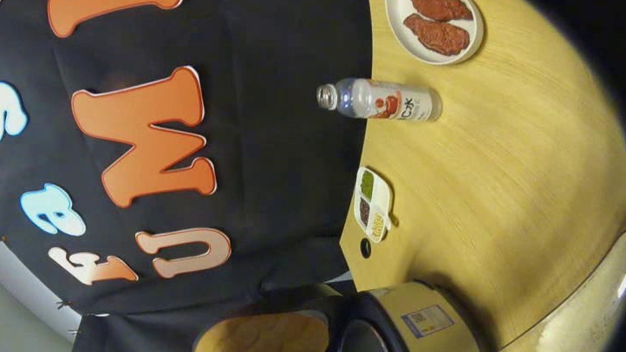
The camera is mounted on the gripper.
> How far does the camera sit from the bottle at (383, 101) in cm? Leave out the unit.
36.4
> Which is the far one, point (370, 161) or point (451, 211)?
point (370, 161)
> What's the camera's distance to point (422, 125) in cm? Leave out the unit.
45.9
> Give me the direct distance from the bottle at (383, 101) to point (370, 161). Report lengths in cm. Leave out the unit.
34.9
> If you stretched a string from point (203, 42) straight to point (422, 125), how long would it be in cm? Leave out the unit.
44.3
